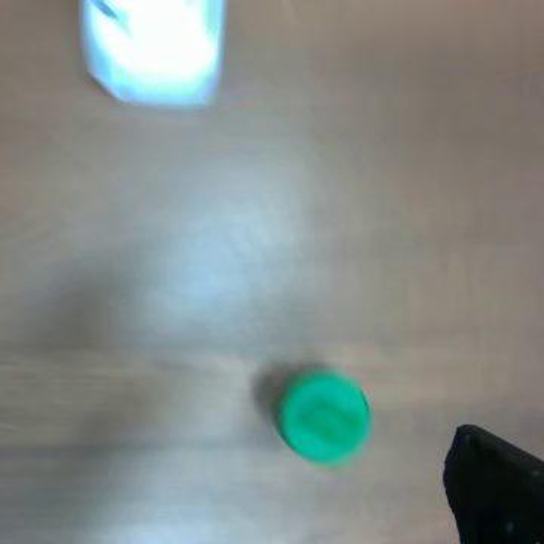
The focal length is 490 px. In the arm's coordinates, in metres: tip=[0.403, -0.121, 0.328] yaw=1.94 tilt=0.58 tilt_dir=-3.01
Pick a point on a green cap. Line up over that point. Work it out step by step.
Green cap: pixel (324, 407)
Where the gripper would land: (146, 352)
Gap right in the image: about 0.126 m
Gap up in the image: about -0.035 m
Image right, in the arm's axes = (cos(yaw), sin(yaw)) = (cos(1.94), sin(1.94)) = (-0.361, 0.933)
Image up, in the arm's axes = (-sin(yaw), cos(yaw)) = (-0.933, -0.361)
Move = gap right * image right + gap up * image up = 0.126 * (-0.361, 0.933) + (-0.035) * (-0.933, -0.361) = (-0.013, 0.130) m
Target = tip + move = (0.403, -0.121) + (-0.013, 0.130) = (0.390, 0.009) m
Distance to move = sqrt((-0.013)^2 + 0.130^2) = 0.131 m
Already lined up (within 0.02 m)? 0.131 >= 0.02, so no
